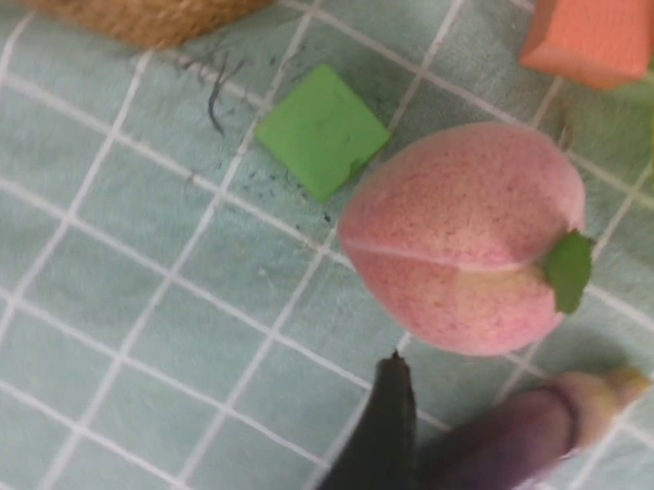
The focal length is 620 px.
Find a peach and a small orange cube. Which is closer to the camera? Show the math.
Peach: at (456, 218), depth ≈ 18.0 cm
Small orange cube: at (593, 36), depth ≈ 20.4 cm
Comparison: 18.0 < 20.4
Closer: peach
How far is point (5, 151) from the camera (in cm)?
24.5
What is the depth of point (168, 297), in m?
0.25
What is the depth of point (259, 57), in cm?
23.7
